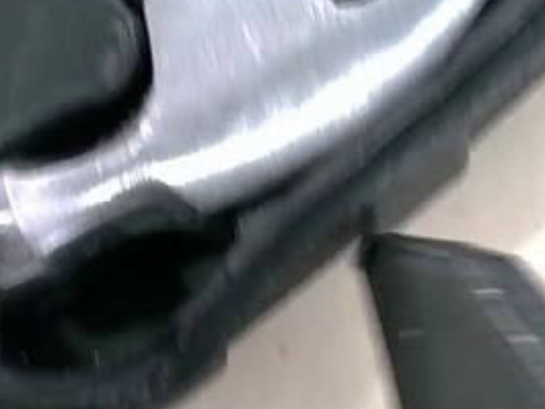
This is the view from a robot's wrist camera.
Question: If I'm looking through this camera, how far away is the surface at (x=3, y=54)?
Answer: The surface at (x=3, y=54) sits about 12.6 centimetres away.

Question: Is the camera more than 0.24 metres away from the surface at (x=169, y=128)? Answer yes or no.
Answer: No

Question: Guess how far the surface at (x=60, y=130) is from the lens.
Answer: 12.2 centimetres.

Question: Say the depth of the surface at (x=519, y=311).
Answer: Roughly 8.2 centimetres from the viewpoint.

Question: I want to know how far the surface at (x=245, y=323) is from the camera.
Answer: Estimated at 10.4 centimetres.

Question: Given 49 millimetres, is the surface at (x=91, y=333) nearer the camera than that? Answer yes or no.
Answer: No

